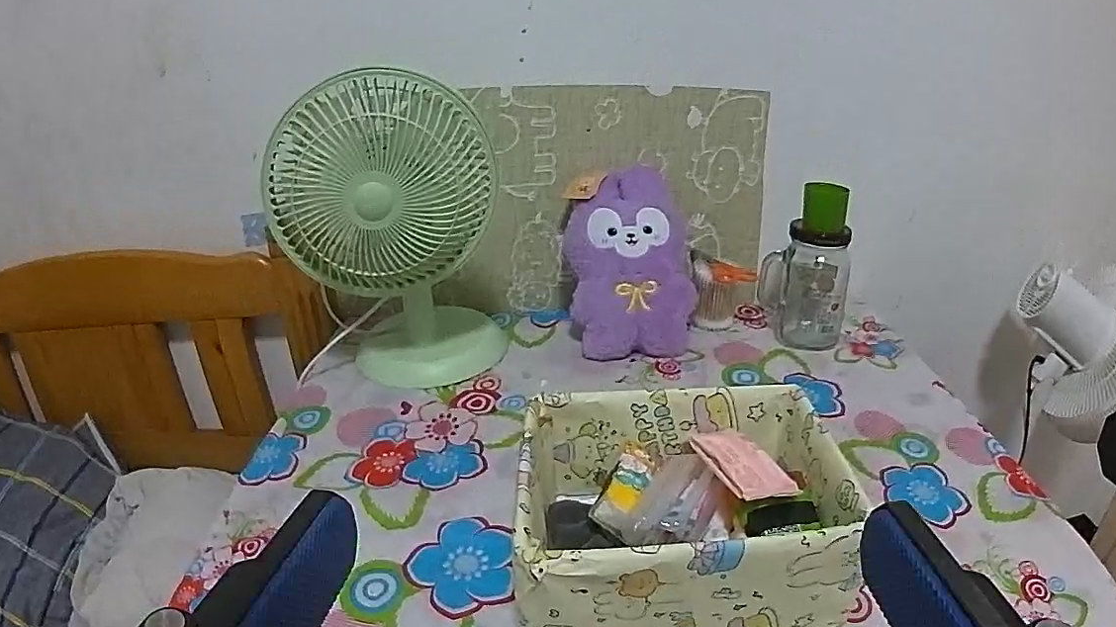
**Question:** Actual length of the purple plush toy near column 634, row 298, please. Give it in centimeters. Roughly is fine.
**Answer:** 21cm

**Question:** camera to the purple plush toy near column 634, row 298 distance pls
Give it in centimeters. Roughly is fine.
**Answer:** 64cm

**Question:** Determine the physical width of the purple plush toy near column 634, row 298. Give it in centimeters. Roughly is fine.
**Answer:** 12cm

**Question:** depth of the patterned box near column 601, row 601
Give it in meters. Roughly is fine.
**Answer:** 0.29m

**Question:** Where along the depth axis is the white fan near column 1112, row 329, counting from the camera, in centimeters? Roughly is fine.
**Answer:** 65cm

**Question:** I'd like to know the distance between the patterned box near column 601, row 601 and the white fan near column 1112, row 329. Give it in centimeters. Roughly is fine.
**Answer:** 83cm

